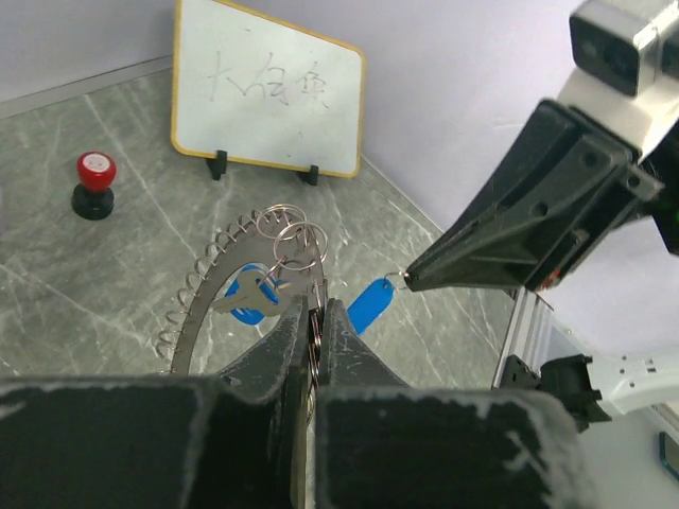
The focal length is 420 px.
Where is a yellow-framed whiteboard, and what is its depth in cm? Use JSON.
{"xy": [267, 90], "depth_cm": 59.7}
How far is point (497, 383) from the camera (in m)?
0.65
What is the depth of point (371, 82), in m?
0.75
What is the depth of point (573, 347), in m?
0.81
